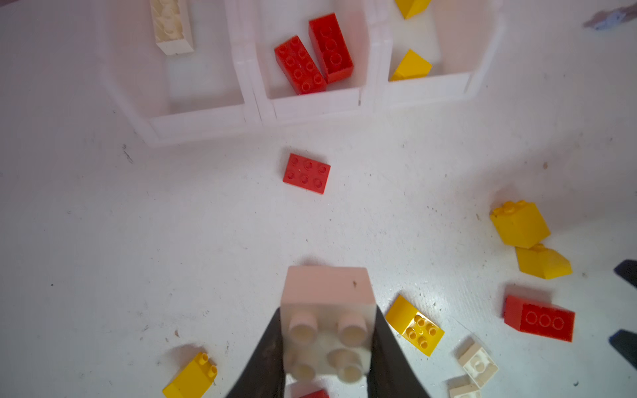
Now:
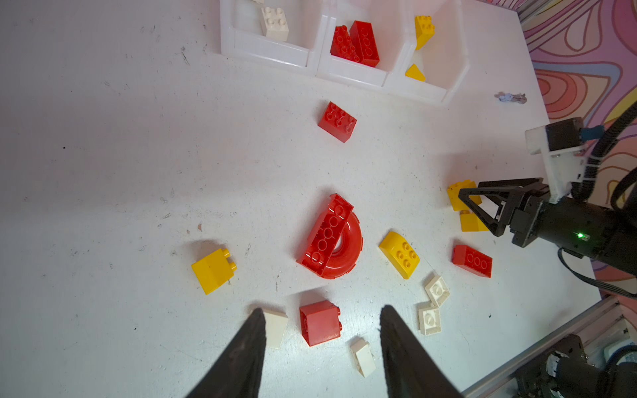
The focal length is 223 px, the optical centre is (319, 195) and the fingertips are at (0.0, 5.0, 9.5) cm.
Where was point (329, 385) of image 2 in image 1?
out of view
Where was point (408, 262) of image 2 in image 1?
[425, 341]
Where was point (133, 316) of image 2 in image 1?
out of view
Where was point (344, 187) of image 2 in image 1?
[329, 252]
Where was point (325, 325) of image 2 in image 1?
out of view
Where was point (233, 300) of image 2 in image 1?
out of view
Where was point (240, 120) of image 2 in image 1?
[194, 207]
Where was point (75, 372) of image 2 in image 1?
out of view
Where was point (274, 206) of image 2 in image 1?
[247, 295]
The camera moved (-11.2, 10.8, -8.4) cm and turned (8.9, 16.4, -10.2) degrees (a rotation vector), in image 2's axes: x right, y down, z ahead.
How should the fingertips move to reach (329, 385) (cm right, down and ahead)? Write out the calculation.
Match in image 1: out of view, so can't triangulate
Estimated depth ≈ 27.4 cm
Right of the camera ≈ 1.3 cm
Down from the camera ≈ 21.9 cm
From the fingertips = (right, down, depth) − fingertips = (1.3, 21.9, 27.4) − (0.0, 5.0, 9.5) = (1.3, 16.9, 17.9) cm
Is that point where the fingertips would close? no
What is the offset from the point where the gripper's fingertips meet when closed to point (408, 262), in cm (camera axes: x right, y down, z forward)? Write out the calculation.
Match in image 1: (425, 341)
Lens distortion: small
Corrected for the turn = (425, 341) rotated by (-8.9, -16.4, 10.2) degrees = (332, 394)
Disparity in y = 394 − 262 = 132 px
Pixels from centre = 394 − 195 = 199 px
Depth = (focal length × move down − pixels from centre × move ahead) / disparity = (223 × 10.8 − 199 × (-8.4)) / 132 = (2408.4 − (-1671.6)) / 132 = 4080 / 132 = 30.9 cm
Right of the camera ≈ 12.4 cm
Down from the camera ≈ 8.7 cm
From the fingertips = (right, down, depth) − fingertips = (12.4, 8.7, 30.9) − (0.0, 5.0, 9.5) = (12.4, 3.7, 21.4) cm
Is that point where the fingertips would close? no
